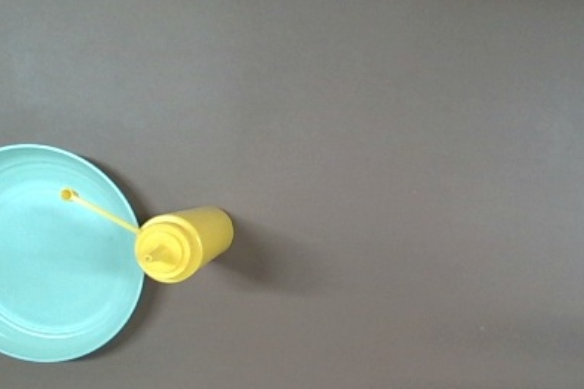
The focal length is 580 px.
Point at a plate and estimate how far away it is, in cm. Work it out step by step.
Location: (37, 275)
Opposite edges: (22, 144), (46, 361)
Apparent span = √((46 - 22)² + (361 - 144)²) = 218 px
True span ≈ 19.9 cm
Depth = focal length × true span / apparent span = 580 × 19.9 / 218 = 52.9 cm
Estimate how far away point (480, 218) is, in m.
0.528
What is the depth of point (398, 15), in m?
0.502
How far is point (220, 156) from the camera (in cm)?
52.3
